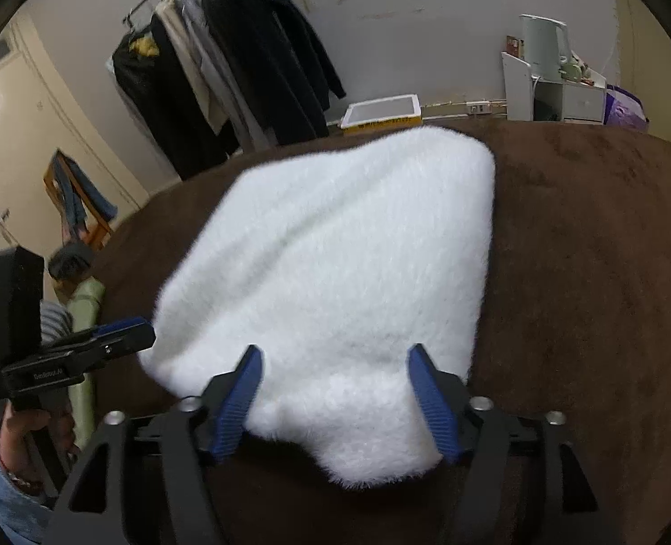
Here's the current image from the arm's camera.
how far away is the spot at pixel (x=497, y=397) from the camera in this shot 16.7 cm
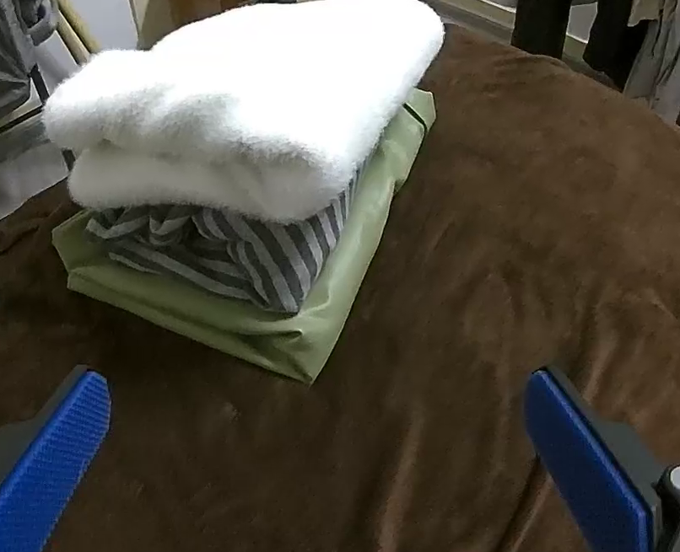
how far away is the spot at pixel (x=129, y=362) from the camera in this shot 43.6 cm
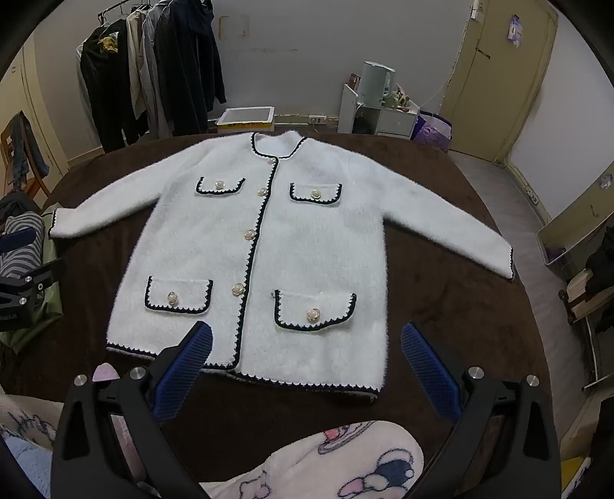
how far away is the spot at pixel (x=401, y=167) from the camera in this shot 57.1 cm
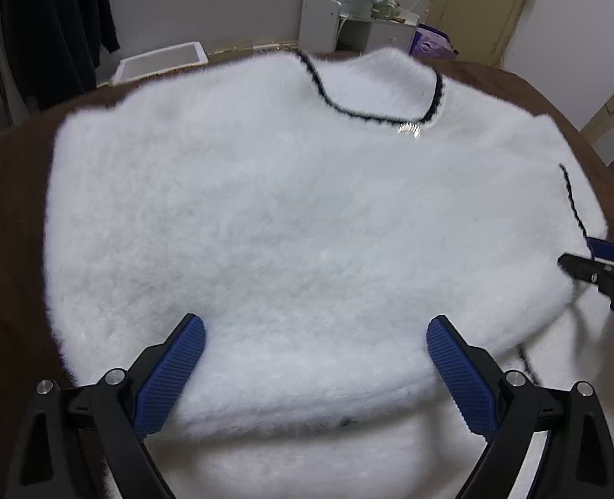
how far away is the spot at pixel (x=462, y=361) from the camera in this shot 8.1 cm
